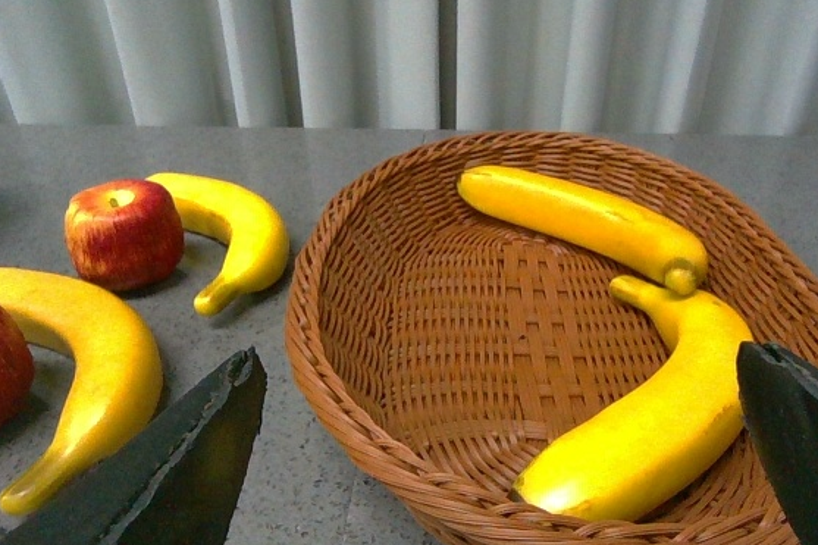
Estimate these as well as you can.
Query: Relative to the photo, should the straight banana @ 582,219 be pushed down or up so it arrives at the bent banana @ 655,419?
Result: down
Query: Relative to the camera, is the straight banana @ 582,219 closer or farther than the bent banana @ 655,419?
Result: farther
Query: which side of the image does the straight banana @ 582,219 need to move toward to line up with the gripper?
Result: left
